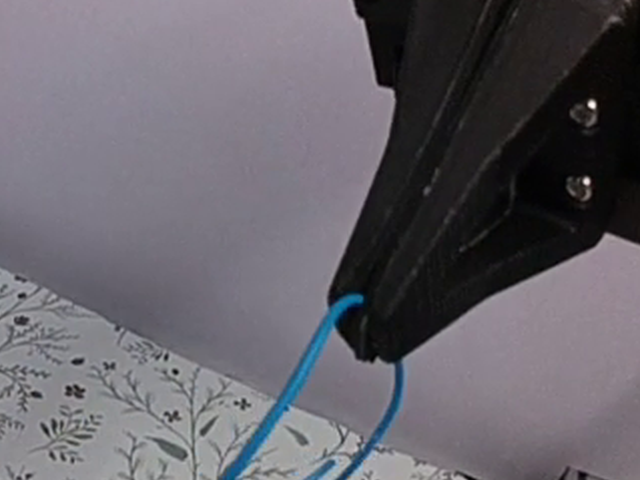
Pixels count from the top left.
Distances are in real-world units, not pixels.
Query: How far is it from pixel (81, 209) over to pixel (430, 448)? Roughly is fine.
Result: 41 cm
Query: Estimate how far from the lens pixel (388, 21) is. Roughly is fine.
Result: 17 cm
Query: Give me the range from the camera to pixel (81, 209). Roughly is fine.
Result: 65 cm
Query: Please compute the straight-line distance between pixel (205, 67) and pixel (602, 183). Roughly is fine.
Result: 46 cm
